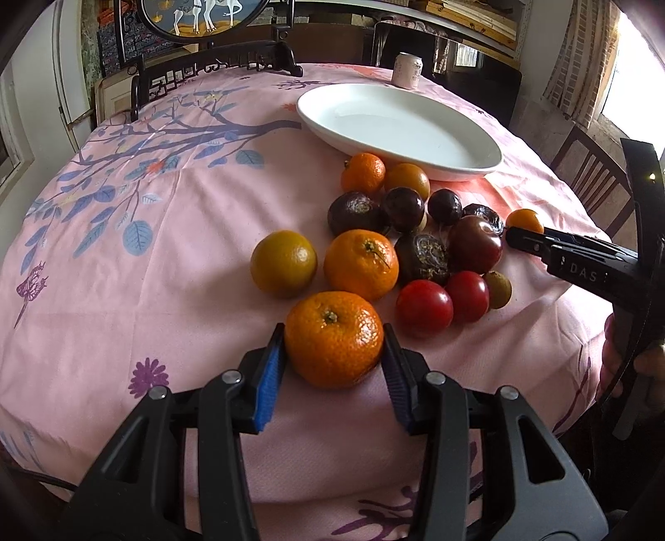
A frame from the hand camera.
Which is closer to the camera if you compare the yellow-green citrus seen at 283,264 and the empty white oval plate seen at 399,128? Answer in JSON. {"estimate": "yellow-green citrus"}
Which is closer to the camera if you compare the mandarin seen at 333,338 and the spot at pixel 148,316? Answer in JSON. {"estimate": "mandarin seen at 333,338"}
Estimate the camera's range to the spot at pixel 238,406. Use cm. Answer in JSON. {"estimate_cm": 6.6}
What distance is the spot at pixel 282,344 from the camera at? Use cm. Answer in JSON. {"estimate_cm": 10.3}
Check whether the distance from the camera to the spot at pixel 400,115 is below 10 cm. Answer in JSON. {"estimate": false}
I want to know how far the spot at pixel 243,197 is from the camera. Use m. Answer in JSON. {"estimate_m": 0.189}
